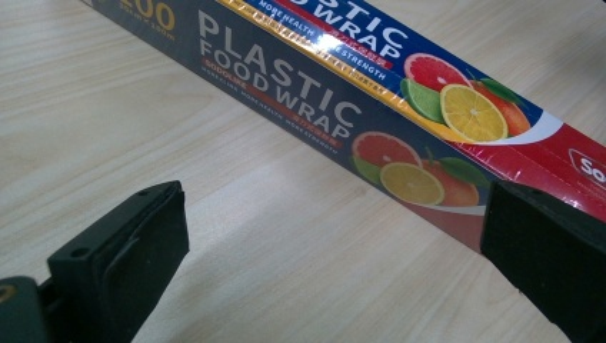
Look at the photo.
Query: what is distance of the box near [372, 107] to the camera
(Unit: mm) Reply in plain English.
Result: From the lens, the box near [372, 107] is about 128 millimetres away.
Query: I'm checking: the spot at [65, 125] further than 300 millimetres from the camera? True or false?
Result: False
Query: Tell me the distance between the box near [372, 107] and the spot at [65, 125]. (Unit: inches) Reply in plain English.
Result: In the real scene, the box near [372, 107] and the spot at [65, 125] are separated by 5.4 inches, point to point.
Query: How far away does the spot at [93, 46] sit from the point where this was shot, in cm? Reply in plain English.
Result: The estimated depth of the spot at [93, 46] from the camera is 16.2 centimetres.
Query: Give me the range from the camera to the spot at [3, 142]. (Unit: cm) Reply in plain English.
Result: The camera sees the spot at [3, 142] at a depth of 13.2 centimetres.
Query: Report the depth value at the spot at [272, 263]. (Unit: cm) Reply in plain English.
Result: The z-distance from the camera to the spot at [272, 263] is 13.6 centimetres.
